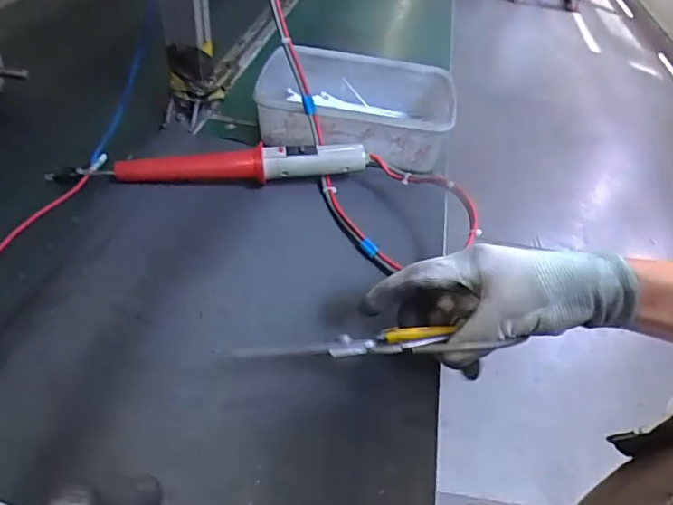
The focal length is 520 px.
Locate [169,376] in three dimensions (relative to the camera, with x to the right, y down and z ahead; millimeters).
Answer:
(-121, 90, 375)

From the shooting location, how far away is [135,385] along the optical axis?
36.7cm

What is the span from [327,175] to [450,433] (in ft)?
2.478

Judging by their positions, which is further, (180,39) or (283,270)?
(180,39)

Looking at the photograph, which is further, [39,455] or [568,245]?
[568,245]

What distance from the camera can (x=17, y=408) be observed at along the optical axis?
34.4cm

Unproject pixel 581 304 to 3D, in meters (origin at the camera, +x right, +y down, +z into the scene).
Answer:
(0.155, 0.033, 0.327)

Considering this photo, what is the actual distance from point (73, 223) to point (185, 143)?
177 millimetres

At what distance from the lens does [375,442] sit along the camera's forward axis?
34.6cm

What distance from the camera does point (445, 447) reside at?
1077 millimetres

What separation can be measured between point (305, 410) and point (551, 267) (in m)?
0.191

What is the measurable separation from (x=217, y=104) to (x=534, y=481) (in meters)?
0.957

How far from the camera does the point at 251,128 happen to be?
638mm

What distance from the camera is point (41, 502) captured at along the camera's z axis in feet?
0.968

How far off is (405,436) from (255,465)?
101 millimetres

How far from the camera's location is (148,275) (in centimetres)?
44.0

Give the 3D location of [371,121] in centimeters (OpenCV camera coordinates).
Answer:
(3.7, -13.8, 54.5)

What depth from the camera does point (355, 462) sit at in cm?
33.5

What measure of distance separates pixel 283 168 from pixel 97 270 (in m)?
0.202

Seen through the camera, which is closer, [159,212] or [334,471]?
[334,471]

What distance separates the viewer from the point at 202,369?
38.0cm

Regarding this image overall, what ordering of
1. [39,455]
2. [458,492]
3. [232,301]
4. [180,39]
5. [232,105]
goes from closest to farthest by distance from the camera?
1. [39,455]
2. [232,301]
3. [180,39]
4. [232,105]
5. [458,492]

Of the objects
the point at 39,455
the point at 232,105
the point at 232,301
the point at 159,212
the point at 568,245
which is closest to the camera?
the point at 39,455
